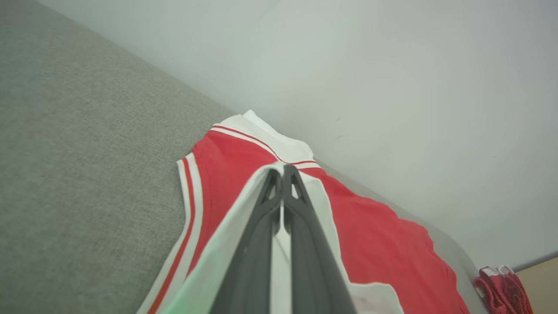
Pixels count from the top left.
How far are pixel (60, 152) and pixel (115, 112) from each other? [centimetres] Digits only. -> 5.5
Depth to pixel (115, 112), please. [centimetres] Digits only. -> 16.5
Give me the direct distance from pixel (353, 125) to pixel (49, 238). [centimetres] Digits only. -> 48.4
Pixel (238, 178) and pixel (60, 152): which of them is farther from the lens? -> pixel (238, 178)
